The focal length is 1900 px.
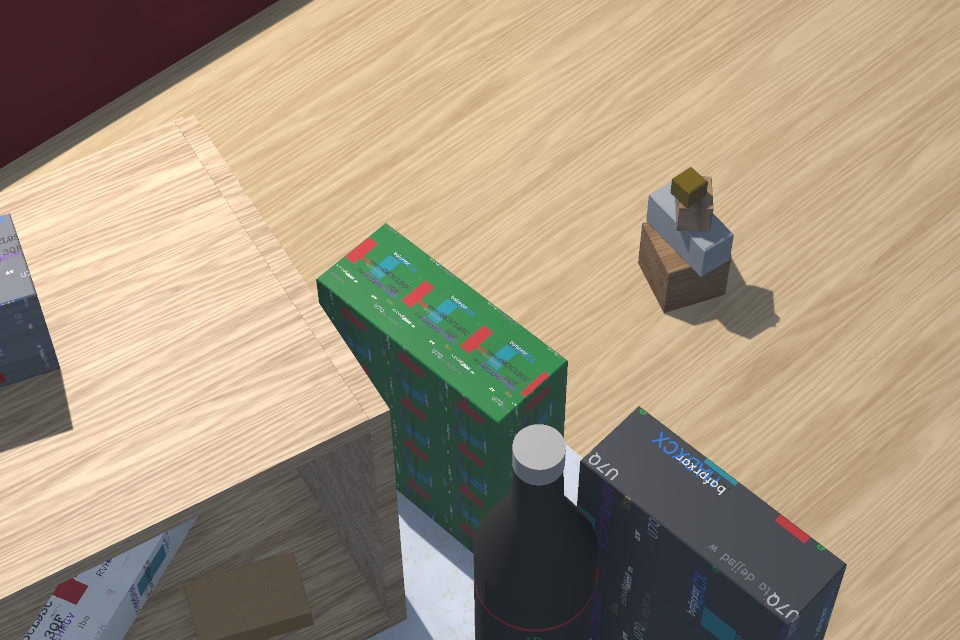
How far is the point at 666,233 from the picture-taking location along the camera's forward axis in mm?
1458

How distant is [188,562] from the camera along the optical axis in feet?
4.43

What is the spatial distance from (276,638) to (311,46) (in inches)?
22.58

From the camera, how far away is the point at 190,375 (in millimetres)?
1133

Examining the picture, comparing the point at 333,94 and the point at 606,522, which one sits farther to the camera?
the point at 333,94

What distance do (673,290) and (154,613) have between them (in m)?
0.46

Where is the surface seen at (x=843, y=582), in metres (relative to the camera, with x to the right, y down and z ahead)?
(0.258, 0.187, 1.353)

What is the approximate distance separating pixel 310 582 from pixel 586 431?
0.787 ft

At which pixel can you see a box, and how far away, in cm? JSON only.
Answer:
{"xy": [250, 601], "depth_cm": 130.8}

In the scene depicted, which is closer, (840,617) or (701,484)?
(701,484)

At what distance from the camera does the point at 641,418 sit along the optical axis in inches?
46.36

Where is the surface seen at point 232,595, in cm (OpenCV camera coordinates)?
(-17.0, 19.0, 131.1)

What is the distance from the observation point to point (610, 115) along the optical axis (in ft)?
5.29

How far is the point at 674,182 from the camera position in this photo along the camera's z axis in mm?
1399

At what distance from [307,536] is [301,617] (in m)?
0.07

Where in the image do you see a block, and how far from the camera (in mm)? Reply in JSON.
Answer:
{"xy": [689, 243], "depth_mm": 1433}

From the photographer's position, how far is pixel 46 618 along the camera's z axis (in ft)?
4.20

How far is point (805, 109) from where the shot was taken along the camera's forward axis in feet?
5.29
